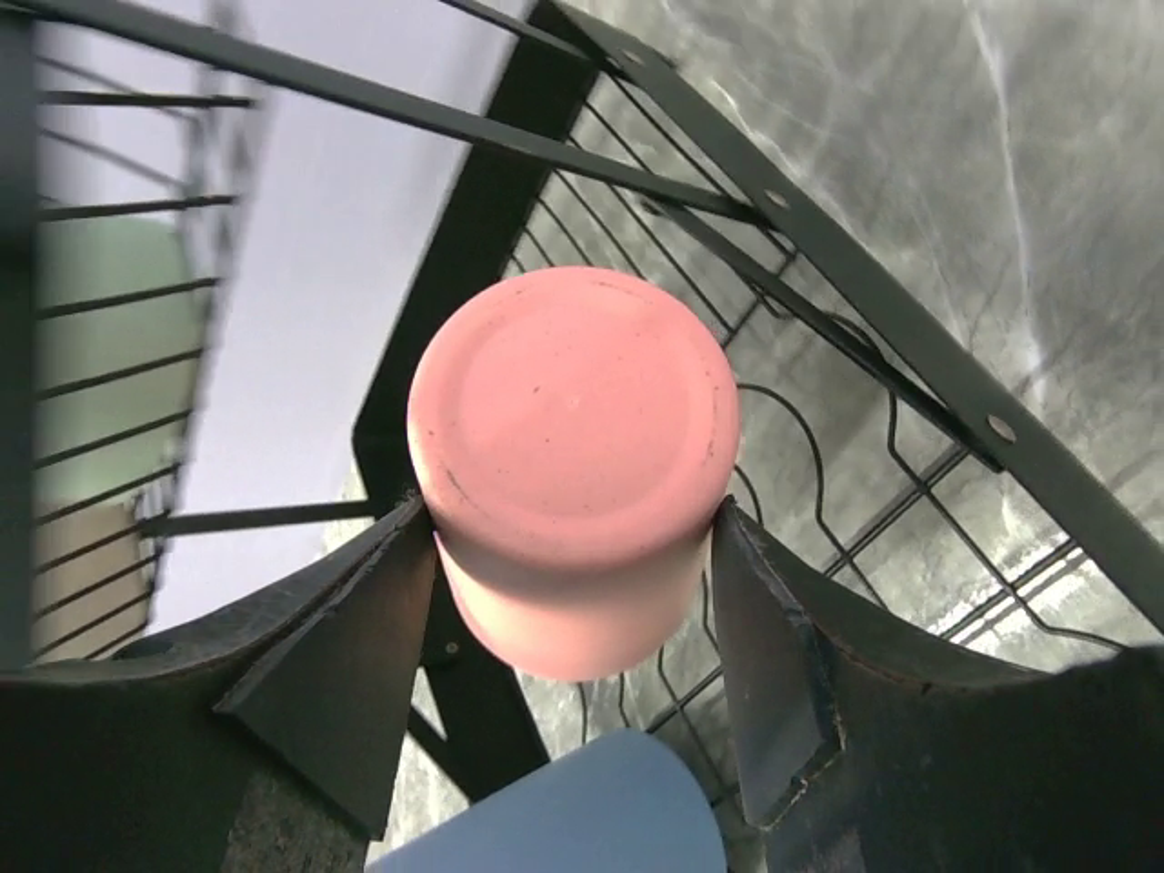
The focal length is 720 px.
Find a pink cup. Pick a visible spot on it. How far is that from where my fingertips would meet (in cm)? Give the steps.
Where the fingertips would meet: at (570, 521), depth ~ 14.9 cm
Pink cup: at (573, 439), depth ~ 13.5 cm
Forward = object depth - fingertip depth = 13.5 - 14.9 = -1.4 cm
Right of the fingertips ~ 0.1 cm
Down from the fingertips ~ -1.7 cm
Distance = sqrt(forward**2 + right**2 + down**2) = sqrt((-1.4)**2 + 0.1**2 + (-1.7)**2) = 2.2 cm
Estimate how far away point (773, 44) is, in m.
0.283
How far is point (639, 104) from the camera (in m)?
0.340
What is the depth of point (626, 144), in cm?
34.6
